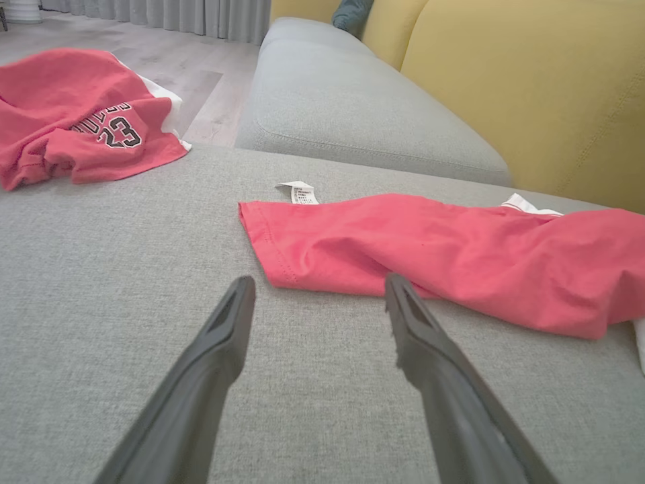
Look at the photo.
> From where this photo was taken, how far away is the surface at column 20, row 31?
approx. 213cm
> How far is the surface at column 625, row 271 located from the surface at column 79, row 150?
approx. 43cm
> Between the surface at column 72, row 181 and the surface at column 615, row 365, which is nearer the lens?
the surface at column 615, row 365
